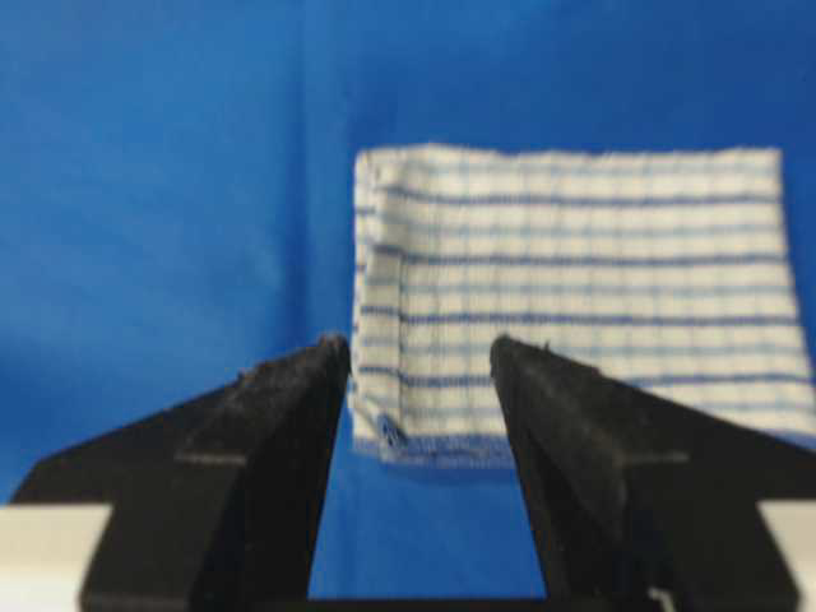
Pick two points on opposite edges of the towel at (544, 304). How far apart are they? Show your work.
True size ≈ 18.4 cm
Edge pixels: (355, 304), (796, 304)
Size in pixels = 796 − 355 = 441 px
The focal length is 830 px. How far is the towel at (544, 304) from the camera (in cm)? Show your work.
Distance from the camera = focal length × true size ÷ size in pixels = 830 × 18.4 ÷ 441 = 34.6 cm
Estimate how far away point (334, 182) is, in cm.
37.0
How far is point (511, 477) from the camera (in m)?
0.32
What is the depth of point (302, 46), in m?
0.40
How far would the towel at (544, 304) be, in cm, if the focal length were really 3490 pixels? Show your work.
Distance from the camera = focal length × true size ÷ size in pixels = 3490 × 18.4 ÷ 441 = 145.6 cm
